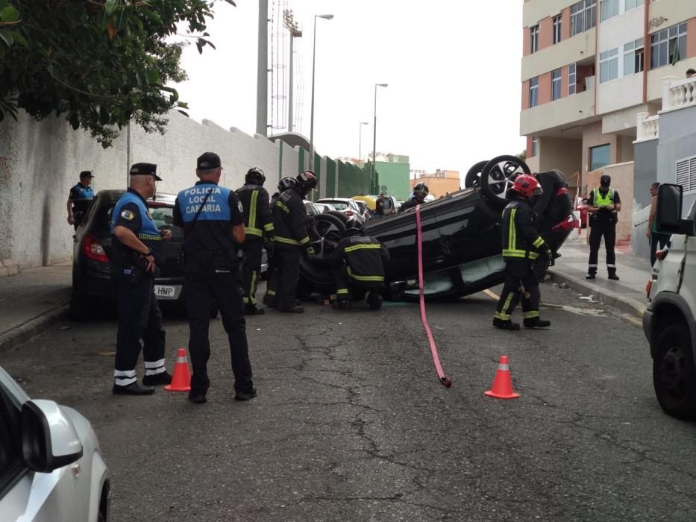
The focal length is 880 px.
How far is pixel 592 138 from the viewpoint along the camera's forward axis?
142 feet

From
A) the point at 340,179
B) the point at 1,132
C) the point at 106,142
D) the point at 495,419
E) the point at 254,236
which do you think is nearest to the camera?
the point at 495,419

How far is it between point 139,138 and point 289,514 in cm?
1957

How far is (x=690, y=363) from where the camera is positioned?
602 cm

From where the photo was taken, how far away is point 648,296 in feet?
23.1

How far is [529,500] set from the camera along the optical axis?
15.0 ft

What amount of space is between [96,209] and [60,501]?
8.62m

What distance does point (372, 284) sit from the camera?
1209cm

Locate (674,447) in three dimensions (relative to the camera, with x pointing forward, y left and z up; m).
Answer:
(5.64, -2.09, -1.19)

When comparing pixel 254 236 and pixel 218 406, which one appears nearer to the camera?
pixel 218 406

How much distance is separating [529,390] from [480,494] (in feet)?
9.08

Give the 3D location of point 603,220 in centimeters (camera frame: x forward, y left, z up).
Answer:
(1570, -453, 72)

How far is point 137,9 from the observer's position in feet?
26.7

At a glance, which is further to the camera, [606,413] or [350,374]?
[350,374]

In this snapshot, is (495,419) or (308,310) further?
(308,310)

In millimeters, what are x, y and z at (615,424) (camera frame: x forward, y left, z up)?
(6219, -1881, -1153)

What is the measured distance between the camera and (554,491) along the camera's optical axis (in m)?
4.70

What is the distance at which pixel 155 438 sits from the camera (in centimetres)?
580

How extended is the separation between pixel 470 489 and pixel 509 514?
1.30ft

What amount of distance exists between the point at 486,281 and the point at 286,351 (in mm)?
4589

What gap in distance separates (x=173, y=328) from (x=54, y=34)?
364cm

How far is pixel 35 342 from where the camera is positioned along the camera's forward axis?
958cm

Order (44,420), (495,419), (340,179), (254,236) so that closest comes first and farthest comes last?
(44,420) → (495,419) → (254,236) → (340,179)
